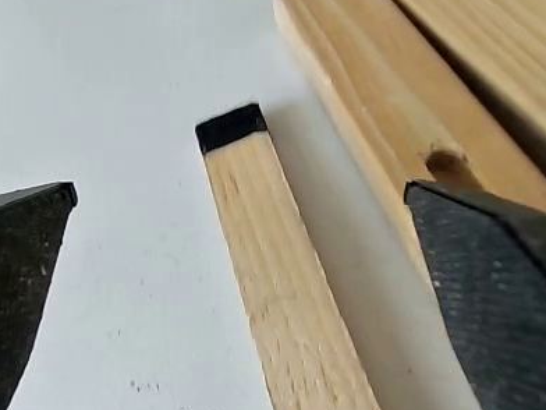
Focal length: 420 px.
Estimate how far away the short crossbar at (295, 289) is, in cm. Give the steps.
Real span ≈ 2.6 cm
Endpoints: (245, 310), (326, 277)
Apparent span = √((326 − 245)² + (310 − 277)²) = 87 px
Distance = focal length × real span ÷ apparent span = 420 × 2.6 ÷ 87 = 12.6 cm
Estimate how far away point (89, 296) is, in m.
0.143
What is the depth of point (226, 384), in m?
0.121
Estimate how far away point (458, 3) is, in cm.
15.8
